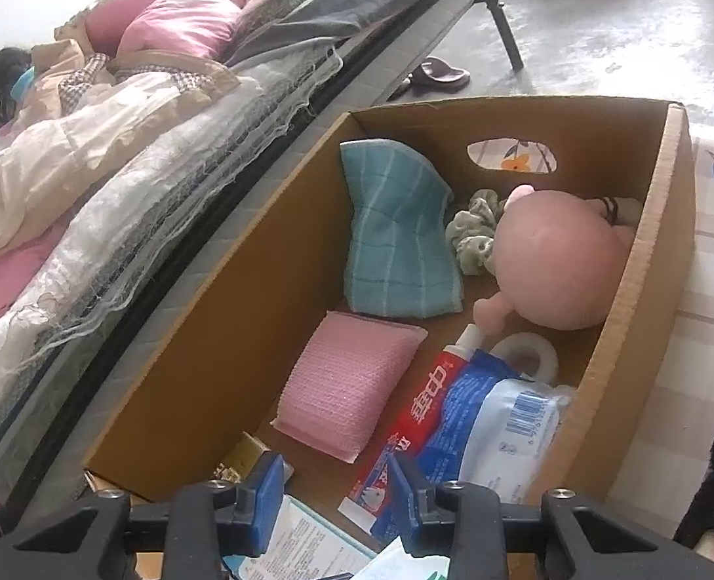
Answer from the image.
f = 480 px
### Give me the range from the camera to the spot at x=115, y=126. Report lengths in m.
0.650 metres from the camera.

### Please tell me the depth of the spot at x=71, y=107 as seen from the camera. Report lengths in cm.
Close to 77.3 centimetres.

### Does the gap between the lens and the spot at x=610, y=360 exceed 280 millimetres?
No

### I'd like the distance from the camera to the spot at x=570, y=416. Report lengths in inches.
About 6.3 inches from the camera.

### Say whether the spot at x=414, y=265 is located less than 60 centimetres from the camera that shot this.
Yes

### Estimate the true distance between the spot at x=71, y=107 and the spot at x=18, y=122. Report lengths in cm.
Roughly 19.1 centimetres in a straight line.

